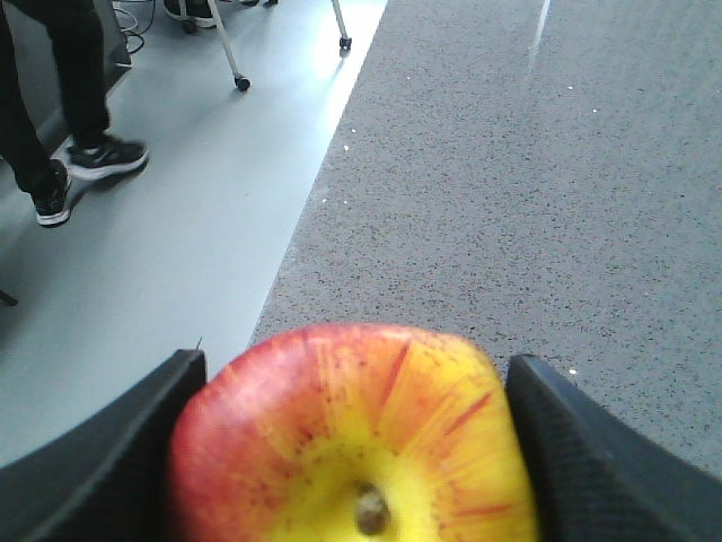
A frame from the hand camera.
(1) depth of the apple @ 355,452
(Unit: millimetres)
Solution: That's 91 mm.
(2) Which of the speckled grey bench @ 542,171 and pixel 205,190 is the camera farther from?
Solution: That would be pixel 205,190.
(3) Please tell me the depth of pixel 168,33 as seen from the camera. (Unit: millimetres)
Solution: Approximately 2475 mm.
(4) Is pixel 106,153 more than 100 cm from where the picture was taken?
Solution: yes
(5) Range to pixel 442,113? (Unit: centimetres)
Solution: Depth: 68.1 cm.
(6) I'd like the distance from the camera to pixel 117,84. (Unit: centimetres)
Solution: That's 222.3 cm.
